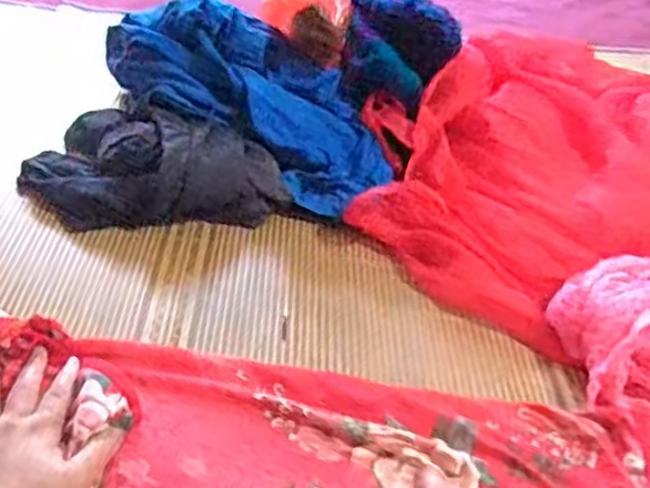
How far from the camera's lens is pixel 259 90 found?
2.689 feet

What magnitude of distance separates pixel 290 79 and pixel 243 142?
0.108 m

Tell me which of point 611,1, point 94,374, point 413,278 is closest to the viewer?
point 94,374

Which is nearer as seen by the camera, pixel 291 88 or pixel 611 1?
pixel 291 88

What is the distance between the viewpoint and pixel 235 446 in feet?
1.819

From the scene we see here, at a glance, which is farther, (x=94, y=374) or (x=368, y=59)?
(x=368, y=59)

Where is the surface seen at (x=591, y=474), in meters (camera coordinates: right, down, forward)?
(0.197, 0.172, 0.592)

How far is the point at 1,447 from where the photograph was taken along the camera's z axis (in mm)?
489

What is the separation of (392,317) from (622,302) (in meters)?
0.190

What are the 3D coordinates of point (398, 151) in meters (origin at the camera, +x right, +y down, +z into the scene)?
(0.078, -0.101, 0.842)

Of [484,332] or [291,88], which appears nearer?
[484,332]

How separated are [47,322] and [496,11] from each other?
37.54 inches

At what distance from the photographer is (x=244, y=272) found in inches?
28.16

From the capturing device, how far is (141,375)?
1.932ft

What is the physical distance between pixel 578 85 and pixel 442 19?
0.180 m

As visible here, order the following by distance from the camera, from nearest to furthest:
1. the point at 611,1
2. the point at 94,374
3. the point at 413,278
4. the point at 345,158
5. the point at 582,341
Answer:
the point at 94,374
the point at 582,341
the point at 413,278
the point at 345,158
the point at 611,1

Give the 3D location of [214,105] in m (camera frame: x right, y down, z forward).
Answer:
(-0.122, -0.152, 0.821)

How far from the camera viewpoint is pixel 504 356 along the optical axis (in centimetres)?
69.1

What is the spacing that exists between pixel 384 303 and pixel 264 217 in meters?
0.162

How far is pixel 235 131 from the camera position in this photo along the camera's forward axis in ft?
2.650

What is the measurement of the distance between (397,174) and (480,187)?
0.089 m

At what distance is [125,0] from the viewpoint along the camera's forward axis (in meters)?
1.240

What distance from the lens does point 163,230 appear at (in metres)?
0.756
